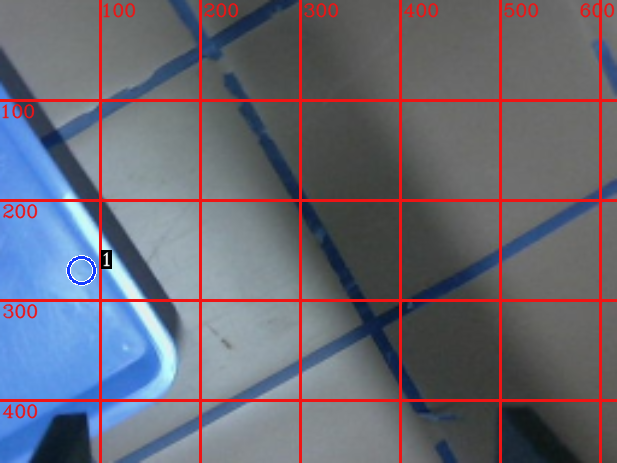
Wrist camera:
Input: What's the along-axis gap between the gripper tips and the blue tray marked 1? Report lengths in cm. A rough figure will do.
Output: 31 centimetres.
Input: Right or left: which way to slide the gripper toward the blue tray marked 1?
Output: Left.
